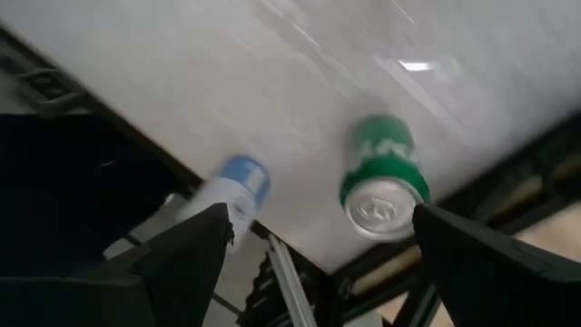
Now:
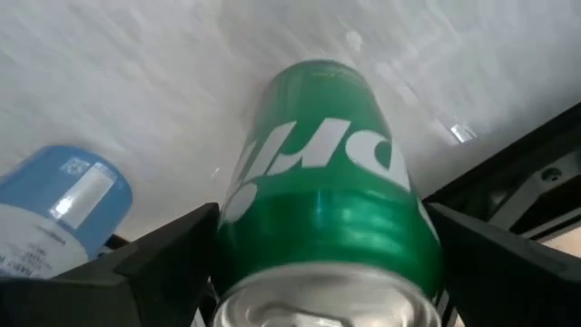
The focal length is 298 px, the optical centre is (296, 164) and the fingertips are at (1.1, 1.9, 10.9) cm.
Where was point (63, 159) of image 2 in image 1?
[243, 162]
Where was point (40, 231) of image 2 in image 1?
[241, 191]
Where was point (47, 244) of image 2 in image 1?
[245, 197]
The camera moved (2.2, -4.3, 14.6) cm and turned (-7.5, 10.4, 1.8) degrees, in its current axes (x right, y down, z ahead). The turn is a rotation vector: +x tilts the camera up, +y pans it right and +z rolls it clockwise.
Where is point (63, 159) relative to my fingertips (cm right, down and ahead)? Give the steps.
Same point in image 1: (243, 162)
Lens distortion: small
Corrected for the turn = (243, 162) rotated by (7.5, -10.4, -1.8) degrees = (183, 124)
Shift in x = 183 - 63 = 120 px
Pixels from centre = 183 - 296 = -113 px
Depth = (focal length × move right - pixels from centre × move ahead) / shift = (298 × 2.2 - (-113) × 14.6) / 120 = (655.6 - (-1649.8)) / 120 = 2305.4 / 120 = 19.2 cm
Right of the camera ≈ -15.3 cm
Down from the camera ≈ -0.3 cm
From the fingertips = (right, down, depth) - fingertips = (-15.3, -0.3, 19.2) - (1.1, 1.9, 10.9) = (-16.4, -2.2, 8.3) cm
Would the fingertips close on that exact spot? no
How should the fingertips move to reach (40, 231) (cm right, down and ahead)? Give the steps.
Same point in image 1: (241, 191)
Lens distortion: small
Corrected for the turn = (241, 191) rotated by (7.5, -10.4, -1.8) degrees = (183, 155)
Shift in x = 183 - 40 = 143 px
Pixels from centre = 183 - 296 = -113 px
Depth = (focal length × move right - pixels from centre × move ahead) / shift = (298 × 2.2 - (-113) × 14.6) / 143 = (655.6 - (-1649.8)) / 143 = 2305.4 / 143 = 16.1 cm
Right of the camera ≈ -14.0 cm
Down from the camera ≈ 3.7 cm
From the fingertips = (right, down, depth) - fingertips = (-14.0, 3.7, 16.1) - (1.1, 1.9, 10.9) = (-15.1, 1.8, 5.2) cm
Would the fingertips close on that exact spot? no
